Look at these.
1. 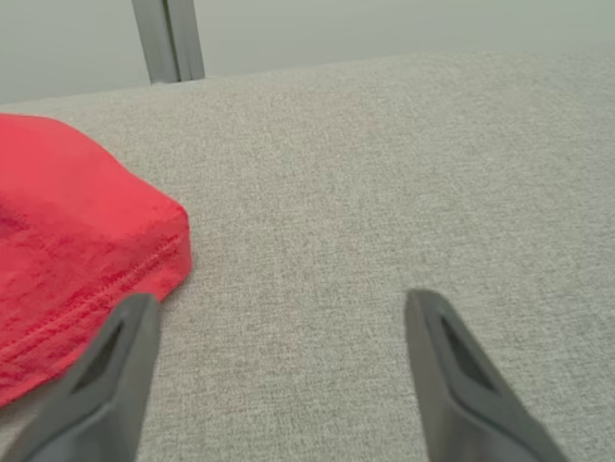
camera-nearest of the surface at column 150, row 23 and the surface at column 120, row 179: surface at column 120, row 179
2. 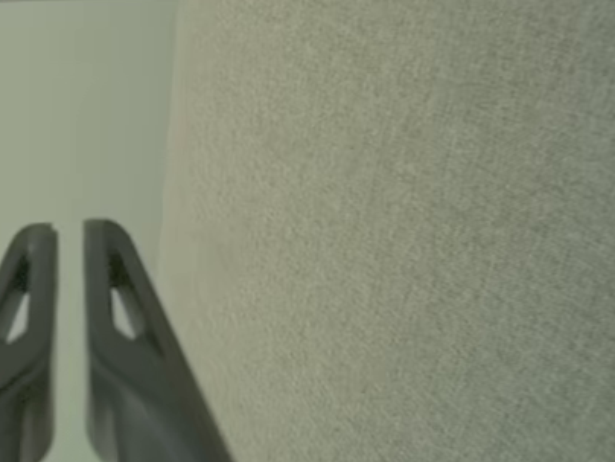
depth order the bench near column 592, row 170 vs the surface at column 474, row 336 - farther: surface at column 474, row 336
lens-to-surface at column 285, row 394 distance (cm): 34
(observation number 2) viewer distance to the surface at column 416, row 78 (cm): 24
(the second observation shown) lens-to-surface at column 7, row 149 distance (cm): 85
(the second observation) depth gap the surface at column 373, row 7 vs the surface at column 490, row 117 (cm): 4
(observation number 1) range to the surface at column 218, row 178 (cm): 32
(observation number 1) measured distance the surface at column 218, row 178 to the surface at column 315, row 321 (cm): 11
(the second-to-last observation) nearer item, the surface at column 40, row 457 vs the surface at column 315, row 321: surface at column 40, row 457
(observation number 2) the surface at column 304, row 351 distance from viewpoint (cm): 32
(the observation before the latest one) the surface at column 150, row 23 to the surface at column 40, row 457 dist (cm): 77
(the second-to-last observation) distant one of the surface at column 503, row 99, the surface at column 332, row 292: surface at column 503, row 99
